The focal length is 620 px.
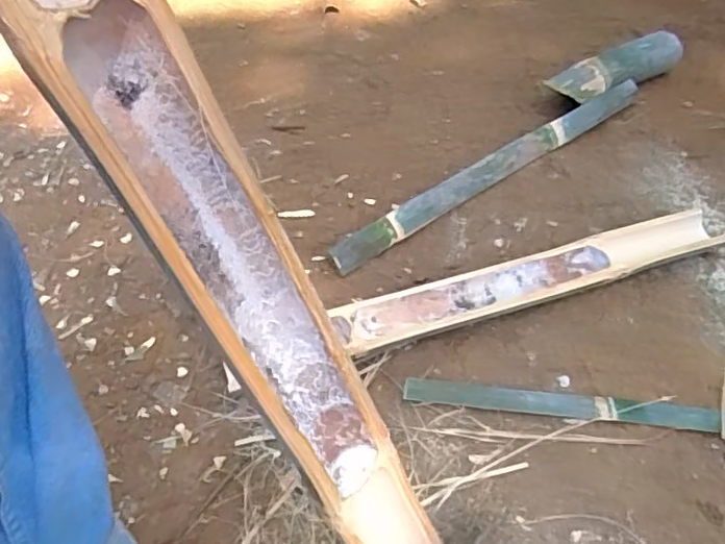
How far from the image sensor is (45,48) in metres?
0.261

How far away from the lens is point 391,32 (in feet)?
4.500

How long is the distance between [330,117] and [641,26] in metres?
0.701

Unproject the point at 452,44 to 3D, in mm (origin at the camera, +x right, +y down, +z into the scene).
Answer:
(190, -479, 1308)

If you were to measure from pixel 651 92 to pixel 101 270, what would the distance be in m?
0.993

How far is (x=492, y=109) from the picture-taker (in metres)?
1.140

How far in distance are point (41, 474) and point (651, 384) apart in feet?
2.043

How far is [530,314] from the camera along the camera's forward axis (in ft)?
2.568

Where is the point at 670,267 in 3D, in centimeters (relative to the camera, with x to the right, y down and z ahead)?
(41.4, -0.6, 83.7)

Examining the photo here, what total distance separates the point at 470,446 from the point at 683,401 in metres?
0.250

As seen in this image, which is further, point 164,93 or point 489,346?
point 489,346

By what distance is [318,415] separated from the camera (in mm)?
446

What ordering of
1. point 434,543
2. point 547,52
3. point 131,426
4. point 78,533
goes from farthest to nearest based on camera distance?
point 547,52 → point 131,426 → point 434,543 → point 78,533

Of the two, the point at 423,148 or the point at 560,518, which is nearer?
the point at 560,518

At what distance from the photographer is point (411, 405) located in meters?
0.700

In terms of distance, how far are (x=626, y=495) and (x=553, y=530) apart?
0.089m

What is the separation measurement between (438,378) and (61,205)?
0.649 metres

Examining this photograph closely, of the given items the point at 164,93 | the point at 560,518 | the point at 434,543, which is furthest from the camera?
the point at 560,518

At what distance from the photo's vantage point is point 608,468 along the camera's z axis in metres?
0.648

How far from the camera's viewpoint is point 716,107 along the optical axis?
1.116 metres

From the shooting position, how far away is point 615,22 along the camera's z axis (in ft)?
4.335

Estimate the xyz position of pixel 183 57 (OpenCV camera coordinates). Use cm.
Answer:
(-9.1, -10.9, 31.5)

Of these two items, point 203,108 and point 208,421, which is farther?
point 208,421
